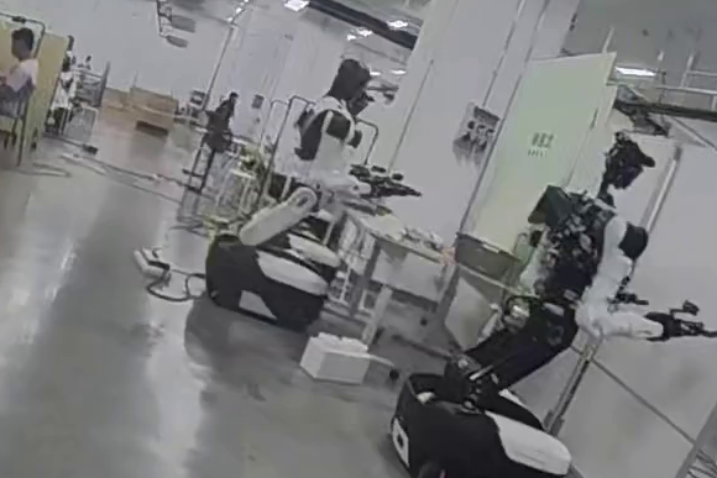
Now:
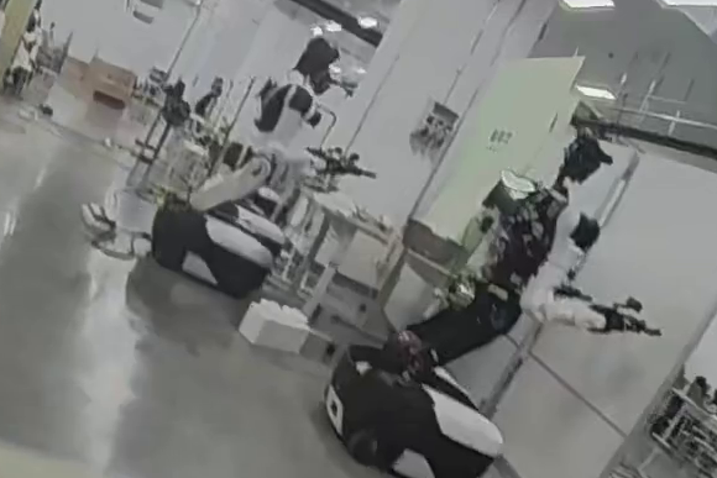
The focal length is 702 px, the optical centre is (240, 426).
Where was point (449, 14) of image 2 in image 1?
[478, 13]
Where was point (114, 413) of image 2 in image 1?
[180, 469]
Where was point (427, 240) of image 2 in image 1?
[479, 254]
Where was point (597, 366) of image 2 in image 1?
[659, 372]
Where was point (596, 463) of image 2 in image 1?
[667, 470]
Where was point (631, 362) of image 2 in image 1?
[693, 364]
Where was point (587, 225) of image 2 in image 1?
[635, 233]
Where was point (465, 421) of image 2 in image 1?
[531, 443]
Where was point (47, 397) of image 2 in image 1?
[113, 461]
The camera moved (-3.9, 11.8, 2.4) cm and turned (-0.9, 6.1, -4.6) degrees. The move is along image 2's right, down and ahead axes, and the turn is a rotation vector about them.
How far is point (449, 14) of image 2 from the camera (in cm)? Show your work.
In image 1: (478, 13)
Lens distortion: too large to triangulate
Depth by eye ~ 525.0 cm
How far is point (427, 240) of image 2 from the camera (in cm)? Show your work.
In image 1: (479, 254)
Lens distortion: too large to triangulate
Depth by eye ~ 363.3 cm
